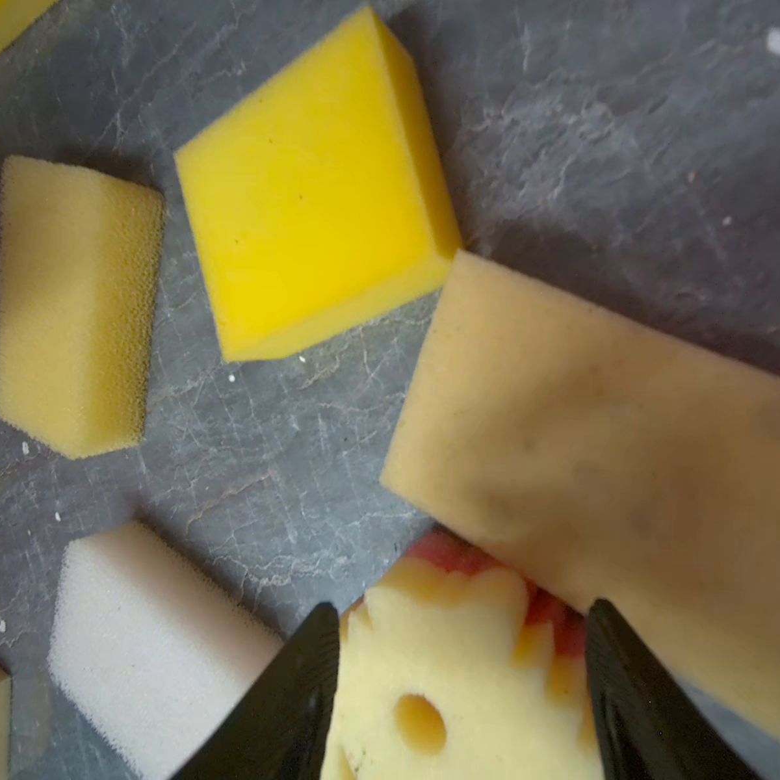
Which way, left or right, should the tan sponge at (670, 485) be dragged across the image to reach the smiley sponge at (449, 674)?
Left.
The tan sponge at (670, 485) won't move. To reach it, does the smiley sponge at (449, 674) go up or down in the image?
Up.
